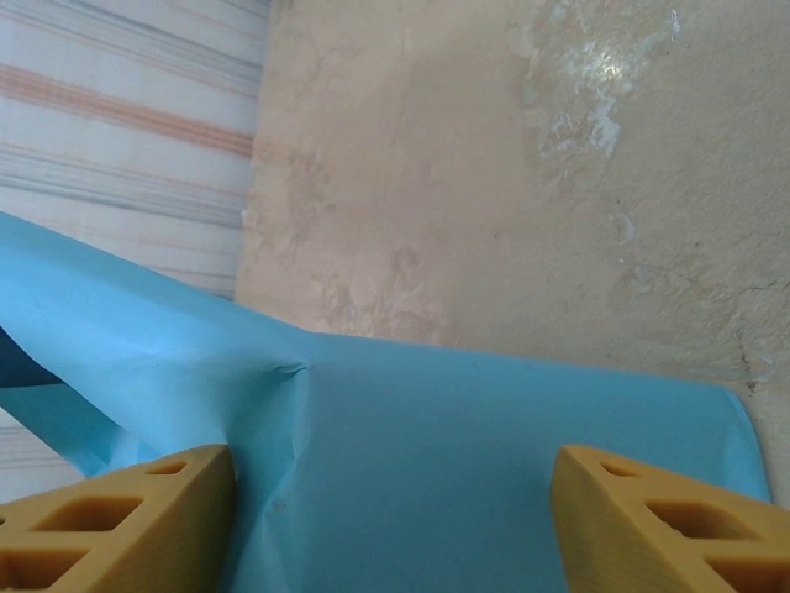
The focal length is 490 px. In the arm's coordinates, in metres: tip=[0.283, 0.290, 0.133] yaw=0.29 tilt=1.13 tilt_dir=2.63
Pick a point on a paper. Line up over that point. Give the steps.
Paper: at (393, 462)
Where the gripper would land: (395, 469)
Error right in the image ≈ 0.006 m
Error up in the image ≈ 0.001 m
Image right, in the arm's axes = (cos(yaw), sin(yaw)) = (cos(0.29), sin(0.29)) = (0.958, 0.286)
Image up, in the arm's axes = (-sin(yaw), cos(yaw)) = (-0.286, 0.958)
Move = error right × image right + error up × image up = 0.006 × (0.958, 0.286) + 0.001 × (-0.286, 0.958) = (0.005, 0.003) m
New position = tip + move = (0.283, 0.290) + (0.005, 0.003) = (0.288, 0.293) m
Distance to move = √(0.005² + 0.003²) = 0.006 m
Lined up before moving (within 0.02 m)? 0.006 < 0.02, so yes
